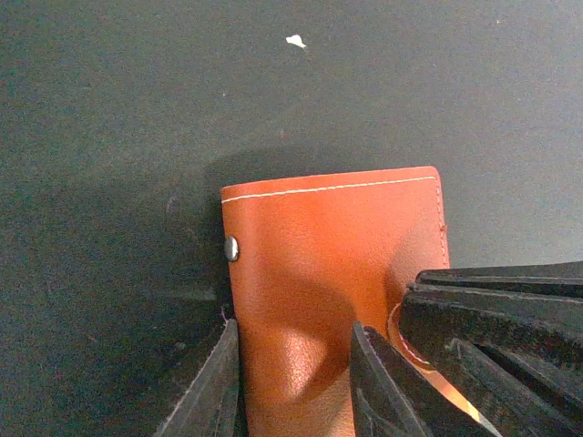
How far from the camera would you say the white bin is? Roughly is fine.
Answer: I'd need a view that shows the white bin, and this one doesn't.
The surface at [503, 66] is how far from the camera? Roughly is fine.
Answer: 7 in.
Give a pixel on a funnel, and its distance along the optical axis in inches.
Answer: I can't see the funnel here.
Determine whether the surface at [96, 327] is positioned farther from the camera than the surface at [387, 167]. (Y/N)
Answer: N
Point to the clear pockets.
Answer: I can't find the clear pockets in this picture.
